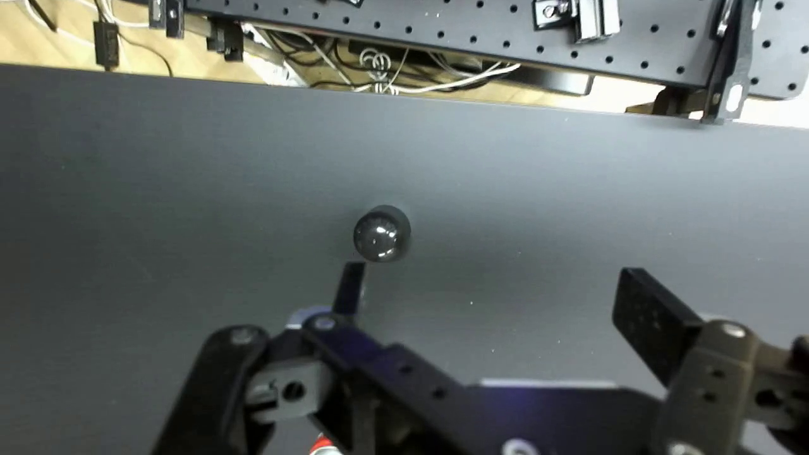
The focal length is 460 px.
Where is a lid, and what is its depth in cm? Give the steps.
Pixel: (382, 234)
Endpoints: (353, 233), (410, 233)
Size in pixels = 410 - 353 = 57 px
True size ~ 5.7 cm
Distance from the camera = focal length * true size / size in pixels = 460 * 5.7 / 57 = 46.0 cm
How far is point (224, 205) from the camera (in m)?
0.52
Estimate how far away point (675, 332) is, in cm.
12.5
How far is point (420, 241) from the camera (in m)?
0.49
